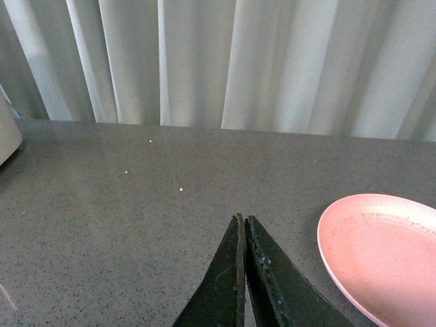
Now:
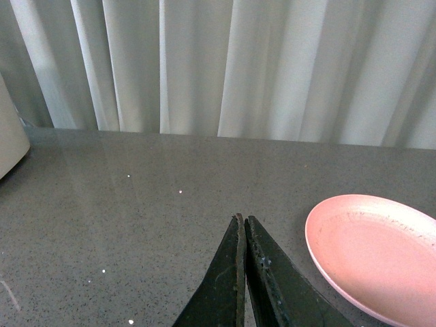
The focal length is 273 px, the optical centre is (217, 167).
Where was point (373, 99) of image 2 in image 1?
[389, 89]
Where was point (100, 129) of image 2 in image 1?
[97, 120]
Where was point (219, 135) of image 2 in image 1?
[222, 127]
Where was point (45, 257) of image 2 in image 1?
[34, 262]
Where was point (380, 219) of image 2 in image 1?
[399, 221]
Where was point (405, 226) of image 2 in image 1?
[427, 229]
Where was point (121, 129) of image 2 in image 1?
[119, 121]
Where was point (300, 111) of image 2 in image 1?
[310, 102]
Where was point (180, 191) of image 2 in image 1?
[181, 189]
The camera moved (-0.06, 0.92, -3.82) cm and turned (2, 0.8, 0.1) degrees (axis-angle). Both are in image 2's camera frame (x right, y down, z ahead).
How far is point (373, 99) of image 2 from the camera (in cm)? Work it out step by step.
Match in image 1: (389, 89)
Lens distortion: small
Without the rotation = (389, 89) rotated by (-2, -0.8, -0.1) degrees = (382, 100)
Shift in x = 382 - 373 = 9 px, too small to triangulate
Depth by eye: about 63.2 cm
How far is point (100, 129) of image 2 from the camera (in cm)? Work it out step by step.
Match in image 1: (97, 120)
Lens distortion: small
Without the rotation = (97, 120) rotated by (-2, -0.8, -0.1) degrees = (93, 130)
Shift in x = 93 - 100 = -7 px, too small to triangulate
Depth by eye: about 75.8 cm
